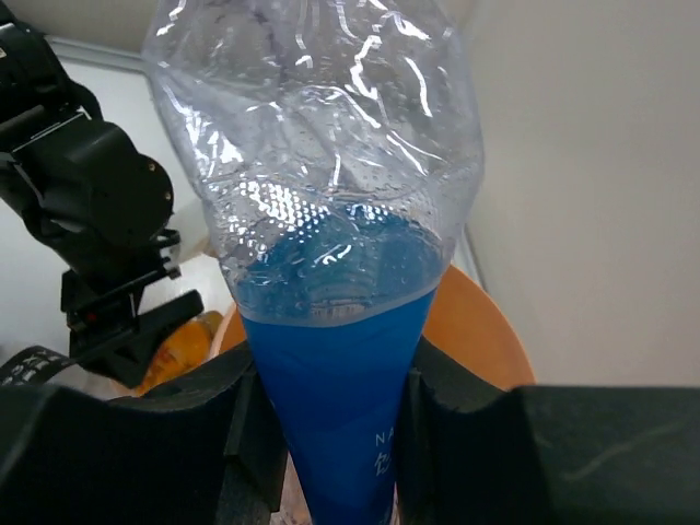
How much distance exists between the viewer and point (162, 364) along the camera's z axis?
40.7 centimetres

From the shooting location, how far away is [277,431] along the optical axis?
109 mm

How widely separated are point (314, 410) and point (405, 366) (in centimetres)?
2.1

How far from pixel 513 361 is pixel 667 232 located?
9.31 inches

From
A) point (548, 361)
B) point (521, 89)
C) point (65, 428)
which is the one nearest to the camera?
point (65, 428)

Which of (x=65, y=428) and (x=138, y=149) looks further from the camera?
(x=138, y=149)

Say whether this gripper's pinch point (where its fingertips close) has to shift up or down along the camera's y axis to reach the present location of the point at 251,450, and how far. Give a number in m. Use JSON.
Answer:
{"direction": "down", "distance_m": 0.018}

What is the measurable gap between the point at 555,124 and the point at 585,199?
4.77 inches

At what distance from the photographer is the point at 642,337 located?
0.444 meters

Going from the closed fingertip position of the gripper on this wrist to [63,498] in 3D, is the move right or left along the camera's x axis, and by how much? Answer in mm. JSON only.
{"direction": "left", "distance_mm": 20}

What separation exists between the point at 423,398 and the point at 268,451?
0.147ft

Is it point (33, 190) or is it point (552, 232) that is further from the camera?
point (552, 232)

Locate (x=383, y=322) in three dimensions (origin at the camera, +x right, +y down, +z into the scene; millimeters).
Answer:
(5, 12, 85)

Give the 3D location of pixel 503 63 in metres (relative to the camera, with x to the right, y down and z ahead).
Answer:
(0.229, -0.311, 0.678)

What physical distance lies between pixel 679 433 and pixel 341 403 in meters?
0.063

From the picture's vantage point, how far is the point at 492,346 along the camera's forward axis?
0.348 metres

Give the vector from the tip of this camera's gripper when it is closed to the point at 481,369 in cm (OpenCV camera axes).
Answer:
(10.8, 7.3, 21.1)

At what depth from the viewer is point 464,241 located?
0.722 m

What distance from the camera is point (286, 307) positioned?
3.22 inches

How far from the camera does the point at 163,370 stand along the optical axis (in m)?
0.407

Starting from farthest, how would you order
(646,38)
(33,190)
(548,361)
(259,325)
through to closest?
(548,361)
(646,38)
(33,190)
(259,325)

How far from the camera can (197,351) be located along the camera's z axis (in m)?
0.437

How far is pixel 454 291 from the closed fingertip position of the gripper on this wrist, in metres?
0.224

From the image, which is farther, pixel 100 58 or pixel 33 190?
pixel 100 58

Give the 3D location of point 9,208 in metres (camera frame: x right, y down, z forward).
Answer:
(-0.400, -0.058, 0.484)

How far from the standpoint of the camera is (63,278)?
355mm

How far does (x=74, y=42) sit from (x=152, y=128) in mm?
221
